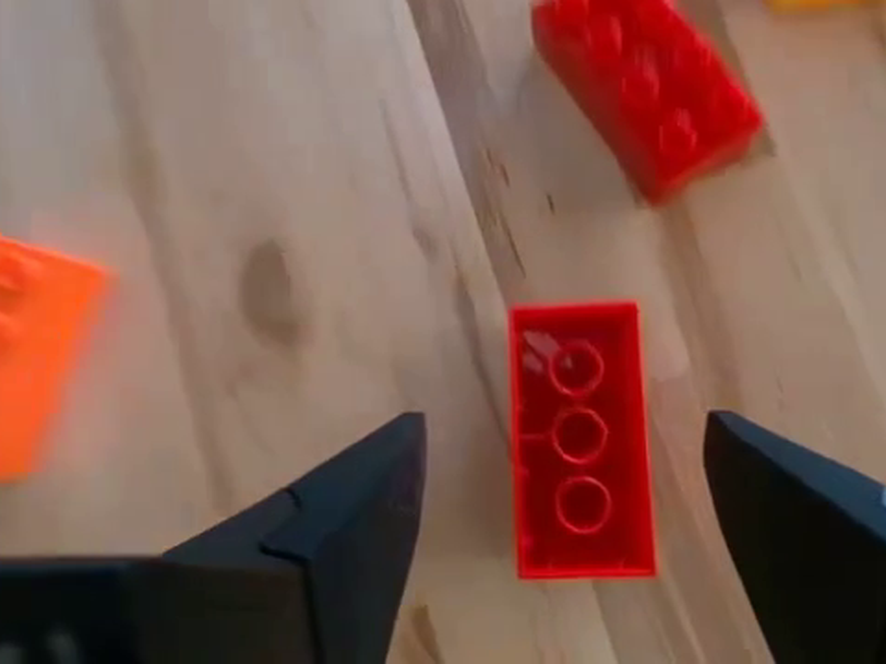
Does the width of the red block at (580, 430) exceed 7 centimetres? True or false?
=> False
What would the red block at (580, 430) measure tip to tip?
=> 6.3 centimetres
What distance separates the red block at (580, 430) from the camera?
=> 14.3 centimetres
